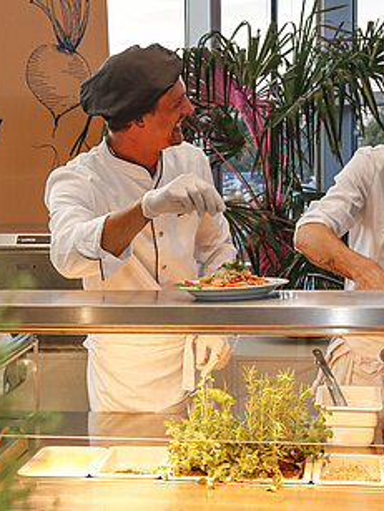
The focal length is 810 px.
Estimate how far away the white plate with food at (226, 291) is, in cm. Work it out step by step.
Edges: (181, 290), (288, 281)
Real size ≈ 24.6 cm
Size in the image = √((288 - 181)² + (290 - 281)²) = 107 px
Distance from the camera = focal length × real size / size in the image = 810 × 24.6 / 107 = 186.2 cm
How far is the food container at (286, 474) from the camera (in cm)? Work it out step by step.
Edges: (252, 480), (312, 478)
Real size ≈ 13.1 cm
Size in the image = √((312 - 252)² + (480 - 478)²) = 60 px
Distance from the camera = focal length × real size / size in the image = 810 × 13.1 / 60 = 176.8 cm
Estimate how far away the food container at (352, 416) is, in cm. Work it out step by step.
Edges: (314, 404), (383, 404)
Real size ≈ 15.0 cm
Size in the image = 383 - 314 = 69 px
Distance from the camera = focal length × real size / size in the image = 810 × 15.0 / 69 = 176.1 cm
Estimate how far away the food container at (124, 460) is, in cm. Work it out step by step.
Edges: (96, 464), (166, 464)
Real size ≈ 16.6 cm
Size in the image = 166 - 96 = 70 px
Distance from the camera = focal length × real size / size in the image = 810 × 16.6 / 70 = 192.1 cm
